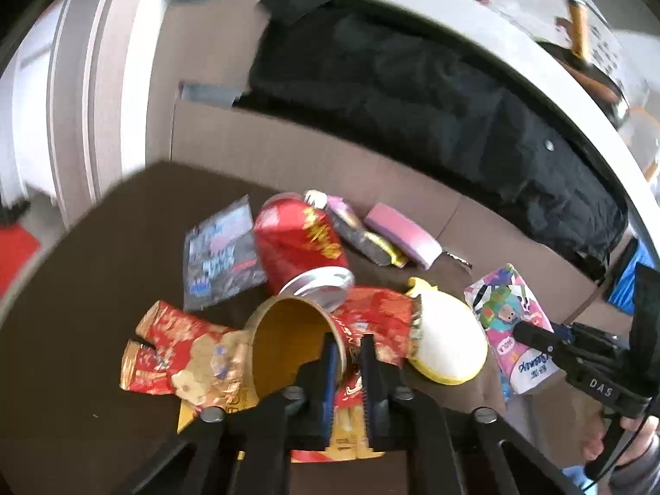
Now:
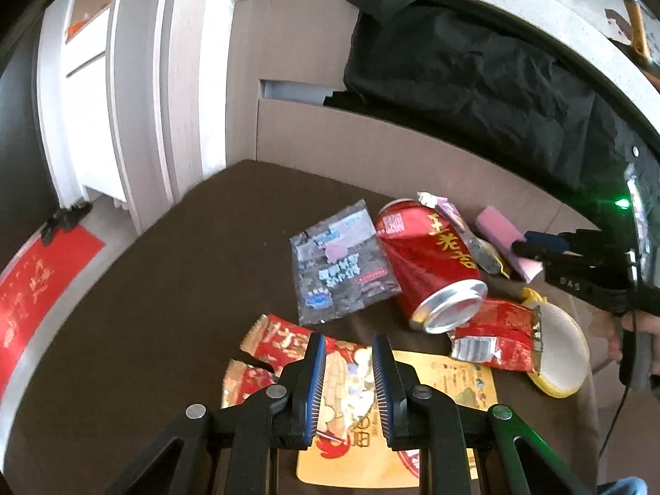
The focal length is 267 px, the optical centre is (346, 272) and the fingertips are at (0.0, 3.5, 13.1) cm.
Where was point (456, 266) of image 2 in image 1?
[318, 255]
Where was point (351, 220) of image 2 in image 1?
[235, 215]
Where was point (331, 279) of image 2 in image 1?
[212, 270]
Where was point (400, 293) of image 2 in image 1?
[266, 281]
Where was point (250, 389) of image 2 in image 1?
[141, 366]
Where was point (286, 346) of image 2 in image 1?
[168, 328]
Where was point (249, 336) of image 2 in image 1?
[143, 321]
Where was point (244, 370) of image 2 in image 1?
[138, 350]
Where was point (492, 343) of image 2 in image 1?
[363, 328]
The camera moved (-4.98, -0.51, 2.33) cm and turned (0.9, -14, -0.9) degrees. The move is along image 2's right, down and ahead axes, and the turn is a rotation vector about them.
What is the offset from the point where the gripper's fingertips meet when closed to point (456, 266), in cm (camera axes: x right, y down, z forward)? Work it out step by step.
Same point in image 1: (318, 255)
Lens distortion: too large to triangulate
Depth by eye ≈ 17.7 cm
Right of the camera ≈ 7.7 cm
Down from the camera ≈ -0.4 cm
From the fingertips = (right, down, depth) - fingertips = (7.7, -0.4, 17.7) - (0.0, 3.5, 13.1) = (7.7, -3.9, 4.6) cm
If I closed now, would that point be between the fingertips? no
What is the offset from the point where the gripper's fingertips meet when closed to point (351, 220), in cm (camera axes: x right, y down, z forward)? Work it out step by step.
Same point in image 1: (235, 215)
Lens distortion: too large to triangulate
Depth by eye ≈ 22.9 cm
Right of the camera = (x - centre x) * depth / focal length = (351 - 346) * 22.9 / 267 = 0.4 cm
Down from the camera = (y - centre y) * depth / focal length = (220 - 272) * 22.9 / 267 = -4.5 cm
From the fingertips = (right, down, depth) - fingertips = (0.4, -4.5, 22.9) - (0.0, 3.5, 13.1) = (0.4, -8.0, 9.8) cm
If I closed now, would that point be between the fingertips? no
